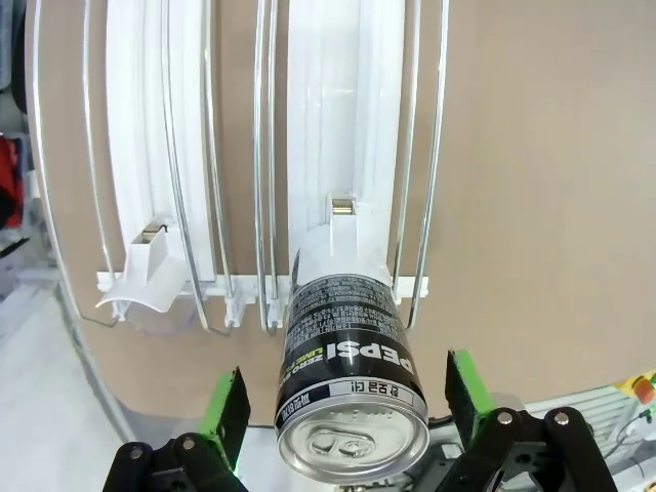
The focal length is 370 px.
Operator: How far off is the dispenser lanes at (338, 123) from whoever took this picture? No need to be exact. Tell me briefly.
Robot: From the viewpoint of this photo, the dispenser lanes at (338, 123) is 21 cm away.
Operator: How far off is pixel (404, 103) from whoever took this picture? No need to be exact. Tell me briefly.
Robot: From the viewpoint of this photo, pixel (404, 103) is 21 cm away.
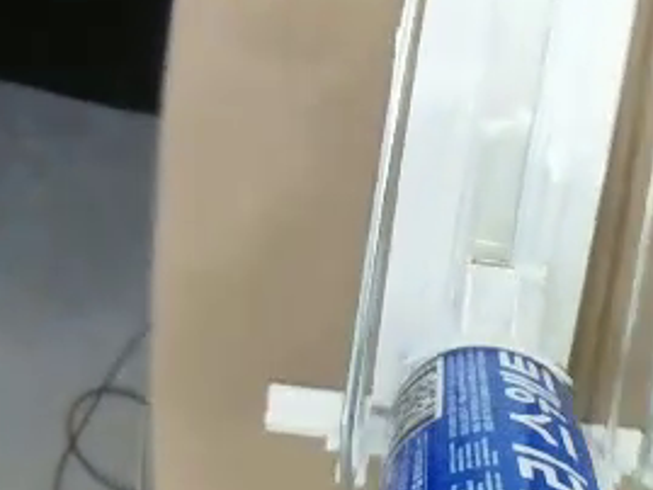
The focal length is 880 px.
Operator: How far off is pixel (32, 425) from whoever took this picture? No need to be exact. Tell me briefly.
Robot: From the viewpoint of this photo, pixel (32, 425) is 132 cm away.
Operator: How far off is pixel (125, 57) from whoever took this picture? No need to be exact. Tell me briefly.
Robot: From the viewpoint of this photo, pixel (125, 57) is 80 cm away.
